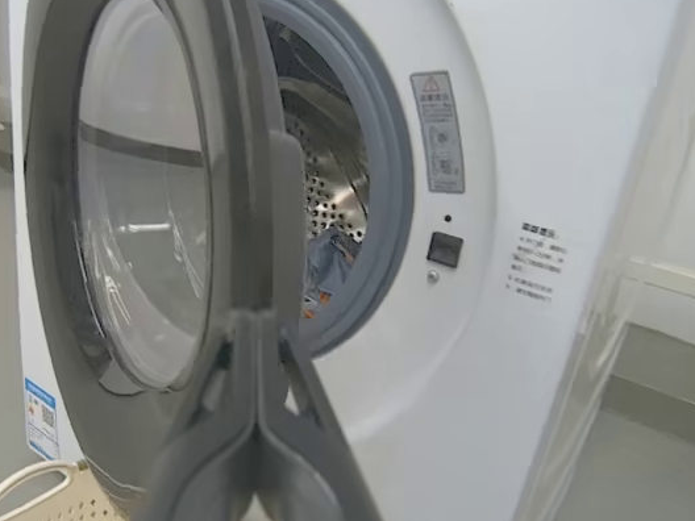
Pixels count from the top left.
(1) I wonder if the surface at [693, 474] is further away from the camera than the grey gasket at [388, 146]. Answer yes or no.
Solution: yes
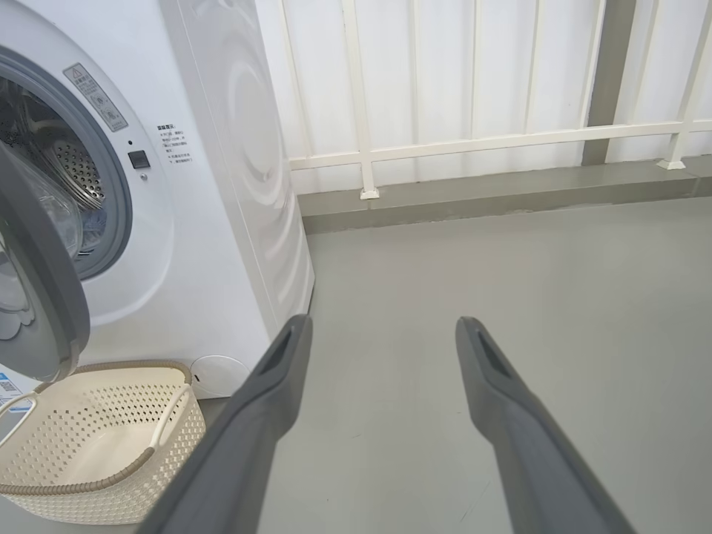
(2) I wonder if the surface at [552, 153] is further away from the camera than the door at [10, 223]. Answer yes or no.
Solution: yes
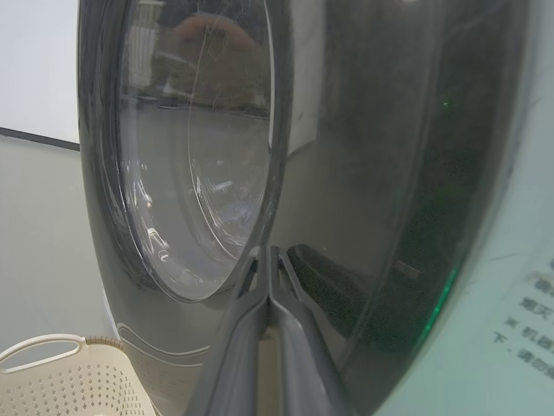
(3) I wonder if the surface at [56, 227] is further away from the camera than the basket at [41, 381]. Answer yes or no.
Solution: yes
